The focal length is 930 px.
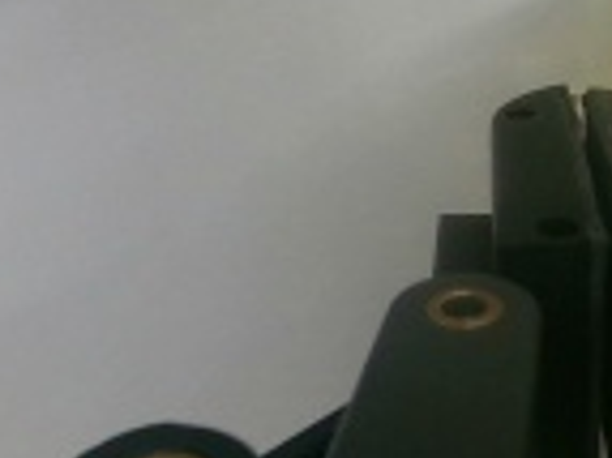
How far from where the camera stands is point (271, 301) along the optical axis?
0.376 feet

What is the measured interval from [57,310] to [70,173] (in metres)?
0.017

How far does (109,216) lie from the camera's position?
0.392 ft

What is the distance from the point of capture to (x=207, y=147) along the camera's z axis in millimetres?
122

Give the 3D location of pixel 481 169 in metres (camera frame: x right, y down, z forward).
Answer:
(0.023, -0.008, 0.119)

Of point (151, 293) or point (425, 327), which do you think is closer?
point (425, 327)

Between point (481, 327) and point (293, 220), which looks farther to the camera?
point (293, 220)

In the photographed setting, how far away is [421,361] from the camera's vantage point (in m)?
0.071

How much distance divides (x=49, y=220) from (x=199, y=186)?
18 millimetres

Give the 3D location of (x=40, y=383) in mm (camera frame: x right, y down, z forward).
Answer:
(-29, 17, 113)

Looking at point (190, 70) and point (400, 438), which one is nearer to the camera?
point (400, 438)

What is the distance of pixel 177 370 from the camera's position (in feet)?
0.370

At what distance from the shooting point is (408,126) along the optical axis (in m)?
0.121

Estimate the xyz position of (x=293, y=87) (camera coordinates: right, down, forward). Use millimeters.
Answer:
(-1, -18, 124)

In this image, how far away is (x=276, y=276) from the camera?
116 mm

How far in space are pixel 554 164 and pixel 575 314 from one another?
0.019 m

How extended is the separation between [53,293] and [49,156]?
17 mm

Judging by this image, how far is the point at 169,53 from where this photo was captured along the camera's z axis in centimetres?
12.7

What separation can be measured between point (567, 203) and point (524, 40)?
4.6cm

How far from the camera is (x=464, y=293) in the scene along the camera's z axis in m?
0.078
